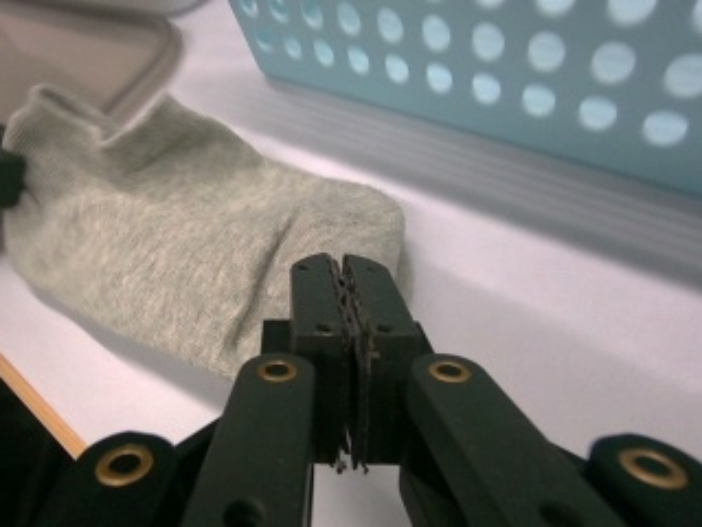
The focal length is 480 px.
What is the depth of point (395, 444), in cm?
7.3
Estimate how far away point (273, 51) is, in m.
0.18
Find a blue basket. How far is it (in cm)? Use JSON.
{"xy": [615, 82], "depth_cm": 11.2}
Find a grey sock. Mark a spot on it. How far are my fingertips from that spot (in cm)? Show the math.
Where the fingertips would meet: at (332, 291), depth: about 11.2 cm
Grey sock: at (161, 225), depth: about 15.6 cm
Forward = object depth - fingertip depth = 15.6 - 11.2 = 4.4 cm
Right of the fingertips: about -5.2 cm
Down from the fingertips: about -1.9 cm
Distance = sqrt(forward^2 + right^2 + down^2) = sqrt(4.4^2 + (-5.2)^2 + (-1.9)^2) = 7.1 cm
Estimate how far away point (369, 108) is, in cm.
17.7
